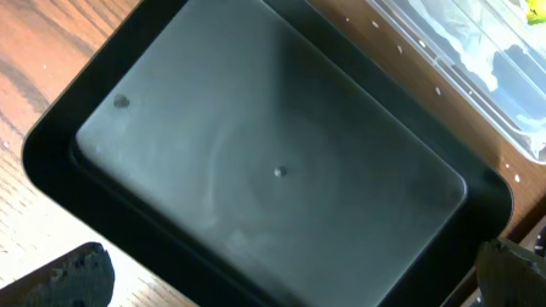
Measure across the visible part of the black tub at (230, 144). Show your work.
Physical size ≈ 19.6 cm
Edge pixels: (177, 287), (370, 61)
Size in pixels = √((370 - 177)² + (287 - 61)²) = 297 px
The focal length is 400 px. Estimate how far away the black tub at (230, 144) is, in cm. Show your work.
Distance from the camera = focal length · physical size / size in pixels = 400 · 19.6 / 297 = 26.4 cm
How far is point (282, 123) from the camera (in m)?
0.281
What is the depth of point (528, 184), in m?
0.307
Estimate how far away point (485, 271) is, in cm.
9.3
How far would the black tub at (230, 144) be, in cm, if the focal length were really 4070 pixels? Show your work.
Distance from the camera = focal length · physical size / size in pixels = 4070 · 19.6 / 297 = 268.6 cm
